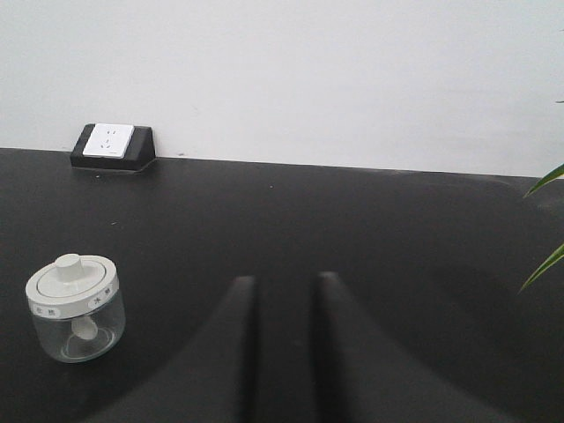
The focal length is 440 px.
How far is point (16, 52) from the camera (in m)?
0.914
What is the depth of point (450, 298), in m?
0.529
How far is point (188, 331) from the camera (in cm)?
47.5
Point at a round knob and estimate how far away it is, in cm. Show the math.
Position in the image: (69, 264)
Edge pixels: (65, 255), (74, 280)
Size in pixels = sqrt((74 - 65)^2 + (280 - 255)^2) = 27 px
Real size ≈ 2.6 cm
Distance from the camera = focal length * real size / size in pixels = 440 * 2.6 / 27 = 42.4 cm
